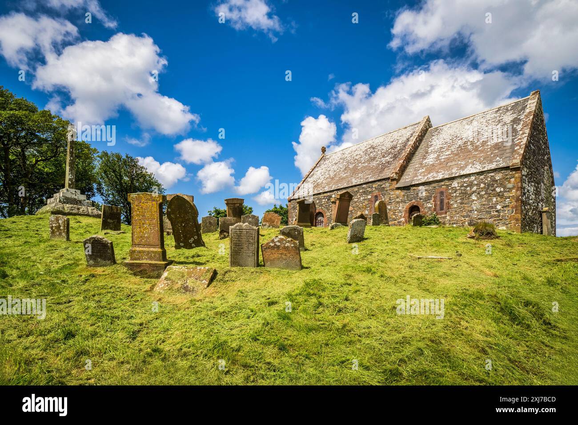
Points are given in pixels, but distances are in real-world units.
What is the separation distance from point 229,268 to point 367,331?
3.89 metres

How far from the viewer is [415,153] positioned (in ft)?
67.4

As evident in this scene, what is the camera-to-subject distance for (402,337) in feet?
12.1

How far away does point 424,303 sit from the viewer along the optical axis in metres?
4.62

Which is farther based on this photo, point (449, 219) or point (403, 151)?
point (403, 151)

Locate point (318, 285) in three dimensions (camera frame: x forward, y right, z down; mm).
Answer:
(5430, 643, 1615)

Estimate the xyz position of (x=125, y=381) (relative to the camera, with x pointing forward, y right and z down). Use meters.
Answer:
(2.88, -1.92, 1.98)

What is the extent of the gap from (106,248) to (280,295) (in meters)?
4.94

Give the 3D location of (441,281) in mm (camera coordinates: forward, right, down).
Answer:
(5727, 3547, 1611)

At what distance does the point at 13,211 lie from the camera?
2169 centimetres

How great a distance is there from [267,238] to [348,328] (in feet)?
25.5

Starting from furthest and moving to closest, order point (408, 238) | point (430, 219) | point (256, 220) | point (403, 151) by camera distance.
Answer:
point (403, 151) > point (430, 219) > point (256, 220) > point (408, 238)

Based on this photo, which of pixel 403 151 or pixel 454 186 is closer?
pixel 454 186

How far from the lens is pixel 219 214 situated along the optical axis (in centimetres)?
3716

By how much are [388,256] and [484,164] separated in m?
12.1

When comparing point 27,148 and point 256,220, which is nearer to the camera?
point 256,220

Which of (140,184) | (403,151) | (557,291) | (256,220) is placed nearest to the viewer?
(557,291)

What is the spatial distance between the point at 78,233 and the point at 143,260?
24.2 ft

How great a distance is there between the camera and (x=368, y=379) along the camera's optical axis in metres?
2.91

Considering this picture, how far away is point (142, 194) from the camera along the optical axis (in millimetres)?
6695

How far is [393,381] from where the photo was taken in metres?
2.92

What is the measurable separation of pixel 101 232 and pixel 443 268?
556 inches

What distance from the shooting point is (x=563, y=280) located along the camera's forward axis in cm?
571
